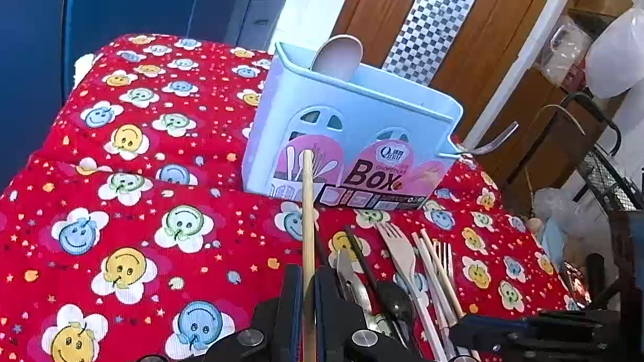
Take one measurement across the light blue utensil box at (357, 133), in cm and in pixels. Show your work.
Actual size ≈ 12.5 cm
Edge pixels: (338, 205), (375, 68)
Size in the image = √((375 − 338)² + (205 − 68)²) = 142 px
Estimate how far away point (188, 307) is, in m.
0.165
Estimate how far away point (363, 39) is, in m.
1.463
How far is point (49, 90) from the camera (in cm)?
48.6
